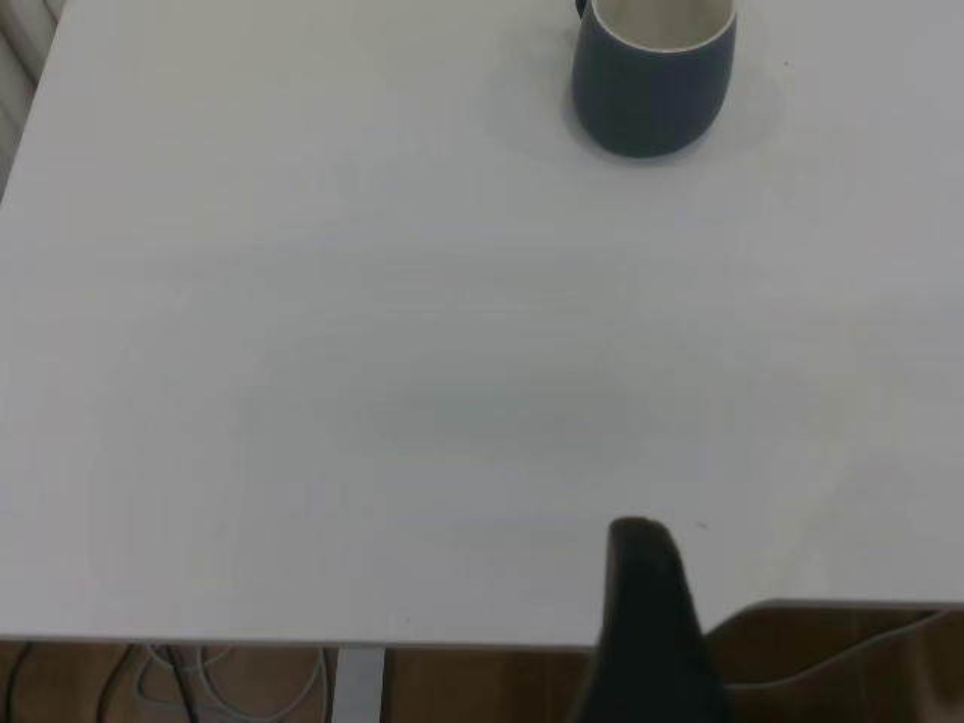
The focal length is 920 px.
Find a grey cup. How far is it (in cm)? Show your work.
Location: (654, 74)
Edge pixels: (571, 79), (729, 79)
Apparent size = 729 − 571 = 158 px
Real size ≈ 8.8 cm
Distance = focal length × real size / apparent size = 920 × 8.8 / 158 = 51.2 cm
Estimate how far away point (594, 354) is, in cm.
48.6
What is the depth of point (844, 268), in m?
0.502
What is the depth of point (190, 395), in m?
0.484
